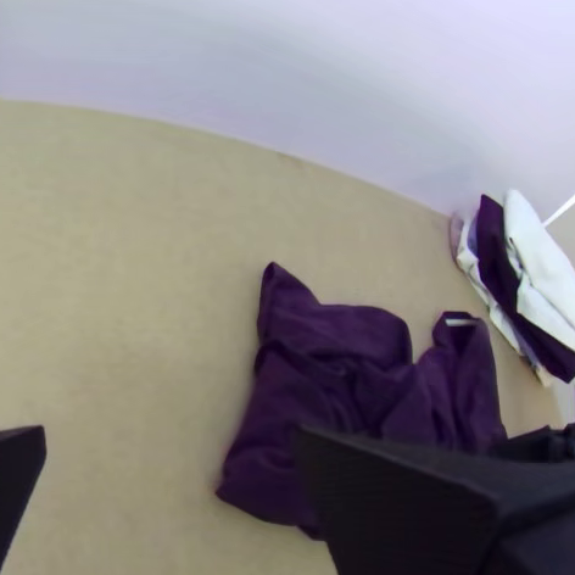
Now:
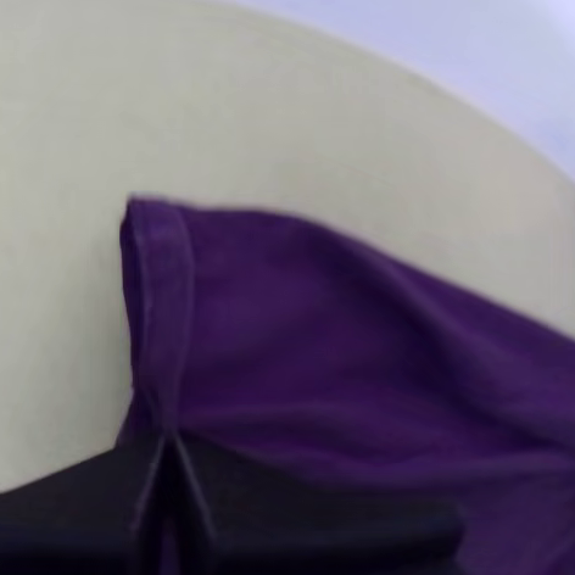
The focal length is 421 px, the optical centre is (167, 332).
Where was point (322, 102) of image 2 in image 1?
[218, 186]
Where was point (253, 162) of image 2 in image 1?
[180, 225]
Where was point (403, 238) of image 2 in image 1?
[275, 260]
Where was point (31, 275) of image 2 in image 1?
[66, 287]
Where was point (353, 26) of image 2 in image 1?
[241, 127]
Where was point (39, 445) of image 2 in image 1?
[82, 375]
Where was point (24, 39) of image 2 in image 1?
[35, 151]
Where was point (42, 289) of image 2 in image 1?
[73, 294]
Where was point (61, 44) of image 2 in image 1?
[59, 156]
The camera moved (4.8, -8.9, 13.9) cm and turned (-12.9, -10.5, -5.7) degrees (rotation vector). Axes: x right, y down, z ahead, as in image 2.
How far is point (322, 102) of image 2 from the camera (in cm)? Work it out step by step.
In image 1: (218, 186)
Lens distortion: too large to triangulate
Depth ≈ 24.1 cm
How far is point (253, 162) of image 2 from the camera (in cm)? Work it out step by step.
In image 1: (180, 225)
Lens distortion: too large to triangulate
Depth ≈ 21.7 cm
